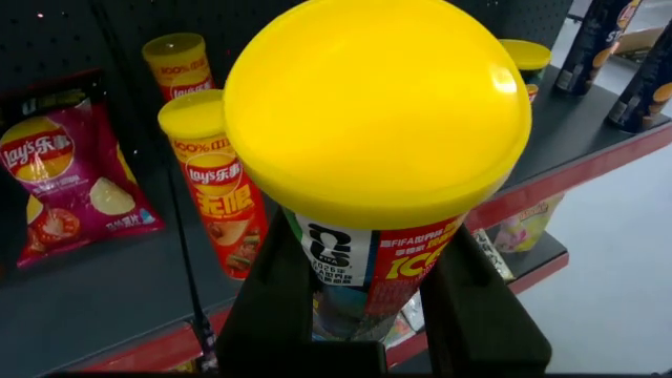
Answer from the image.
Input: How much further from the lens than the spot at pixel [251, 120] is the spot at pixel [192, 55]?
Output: 0.332 m.
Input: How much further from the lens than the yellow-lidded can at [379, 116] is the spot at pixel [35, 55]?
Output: 0.351 m.
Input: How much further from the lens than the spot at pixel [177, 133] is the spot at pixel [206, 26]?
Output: 0.208 m.
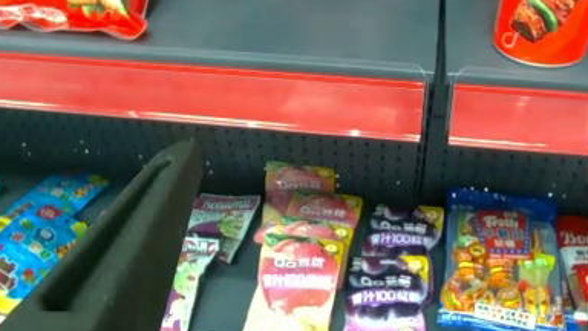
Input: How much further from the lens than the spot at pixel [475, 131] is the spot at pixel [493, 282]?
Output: 0.310 m.
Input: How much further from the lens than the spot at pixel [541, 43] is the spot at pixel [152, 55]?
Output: 0.056 m.
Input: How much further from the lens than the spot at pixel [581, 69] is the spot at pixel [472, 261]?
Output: 0.351 m.
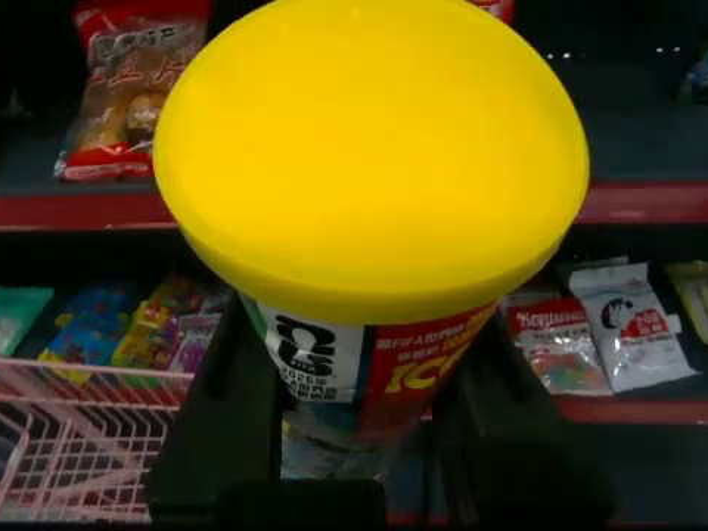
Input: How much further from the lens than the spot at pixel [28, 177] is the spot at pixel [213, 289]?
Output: 0.386 m.
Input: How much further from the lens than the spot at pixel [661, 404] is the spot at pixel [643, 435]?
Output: 0.352 m.
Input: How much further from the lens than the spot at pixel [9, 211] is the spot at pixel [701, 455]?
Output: 0.580 m.
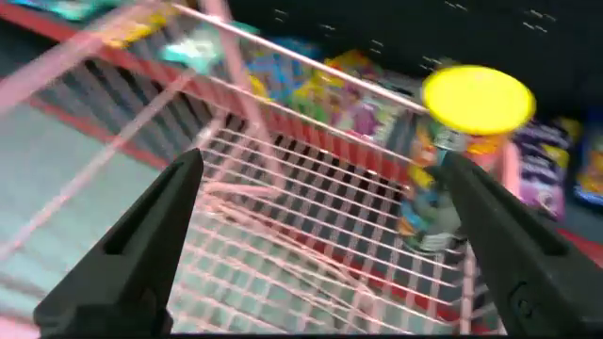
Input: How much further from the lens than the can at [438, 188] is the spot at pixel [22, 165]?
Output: 0.873 m.
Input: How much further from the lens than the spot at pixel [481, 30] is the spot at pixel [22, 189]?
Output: 0.491 m.
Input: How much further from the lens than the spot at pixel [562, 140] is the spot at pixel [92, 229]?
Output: 0.424 m.
